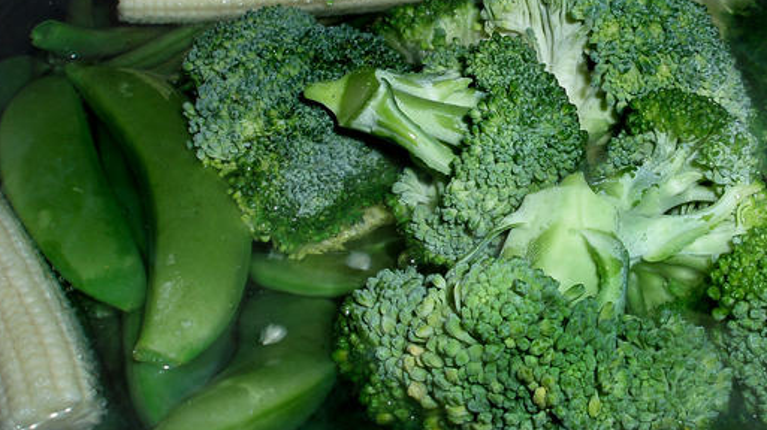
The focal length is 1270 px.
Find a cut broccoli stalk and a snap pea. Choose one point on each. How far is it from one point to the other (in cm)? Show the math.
Cut broccoli stalk: pixel (402, 109), depth ≈ 24.5 cm
Snap pea: pixel (174, 214), depth ≈ 25.6 cm
Difference in the image plane ≈ 5.2 cm
Depth difference = 25.6 − 24.5 = 1.1 cm
Straight-line distance = √(difference in the image plane² + depth difference²) = √(5.2² + 1.1²) = 5.3 cm
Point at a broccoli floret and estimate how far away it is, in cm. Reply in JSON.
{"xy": [527, 379], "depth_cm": 21.6}
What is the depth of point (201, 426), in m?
0.231
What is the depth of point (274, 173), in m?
0.259
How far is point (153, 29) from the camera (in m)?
0.307
